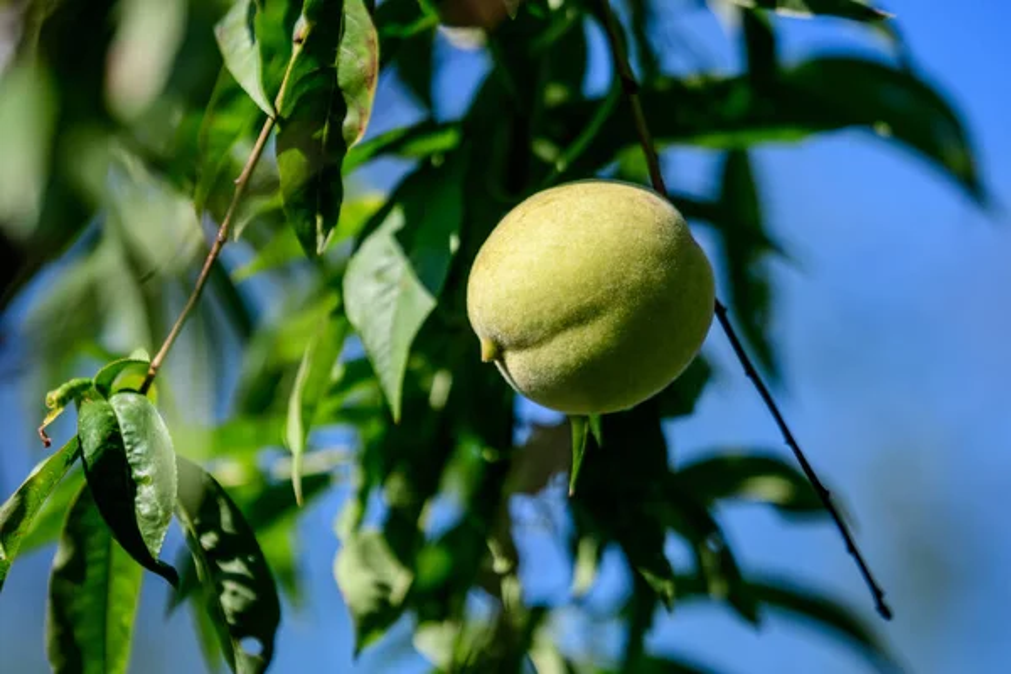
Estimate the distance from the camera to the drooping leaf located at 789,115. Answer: 54.1 centimeters
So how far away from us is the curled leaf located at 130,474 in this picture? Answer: 40.1 centimeters
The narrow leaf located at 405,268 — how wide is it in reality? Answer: 2.2 centimeters
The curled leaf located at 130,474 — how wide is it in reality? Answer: 1.8 centimeters
